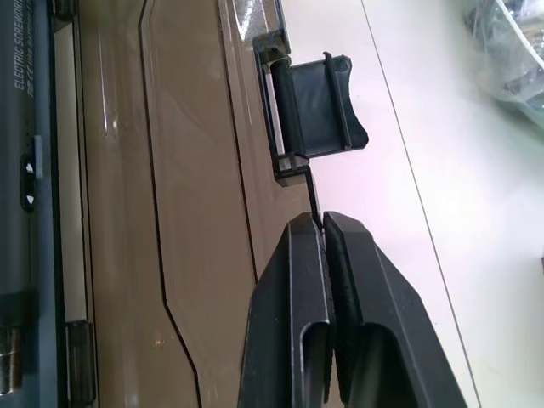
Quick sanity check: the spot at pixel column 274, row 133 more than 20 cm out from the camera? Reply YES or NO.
NO
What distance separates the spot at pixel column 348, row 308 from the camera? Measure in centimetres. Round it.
6 cm
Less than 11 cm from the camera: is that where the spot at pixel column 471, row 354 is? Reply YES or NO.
NO
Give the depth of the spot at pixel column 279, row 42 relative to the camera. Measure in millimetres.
113 mm
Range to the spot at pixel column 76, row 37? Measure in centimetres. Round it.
15 cm
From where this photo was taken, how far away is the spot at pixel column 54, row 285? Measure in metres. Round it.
0.13 m
